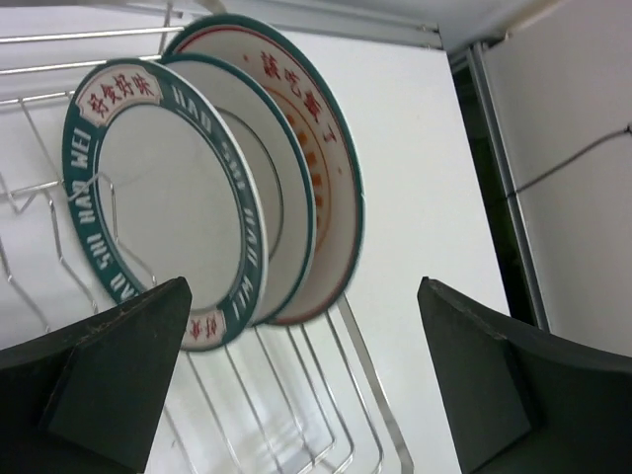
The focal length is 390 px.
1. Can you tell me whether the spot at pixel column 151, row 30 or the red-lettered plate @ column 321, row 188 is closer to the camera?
Closer: the red-lettered plate @ column 321, row 188
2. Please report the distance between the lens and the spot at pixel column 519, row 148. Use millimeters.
The spot at pixel column 519, row 148 sits about 737 millimeters away.
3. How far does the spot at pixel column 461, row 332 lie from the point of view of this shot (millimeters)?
Roughly 105 millimeters.
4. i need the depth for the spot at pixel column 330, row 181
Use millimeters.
It's 203 millimeters away.
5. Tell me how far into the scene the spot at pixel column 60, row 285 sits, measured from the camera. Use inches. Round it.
11 inches.
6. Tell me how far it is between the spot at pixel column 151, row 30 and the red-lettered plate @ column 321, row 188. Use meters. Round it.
They're about 0.23 meters apart.
